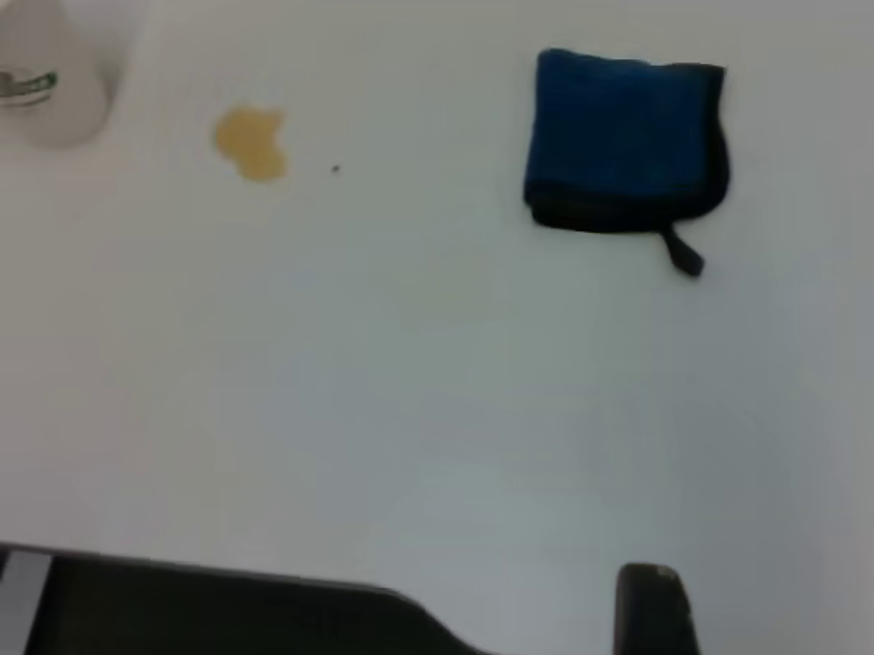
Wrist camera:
**Question:** To put the blue rag at (627,158) dead centre, is aiming the camera a bit more to the right the correct fix?
**Answer:** Yes

**Question:** Going to the stain at (247,128) after the cup at (53,93), would the gripper head left or right?
**Answer:** Right

**Question:** Copying the photo's arrangement of the stain at (247,128) and the blue rag at (627,158) onto a shelf, which side would the stain at (247,128) occupy, right or left?
**Answer:** Left

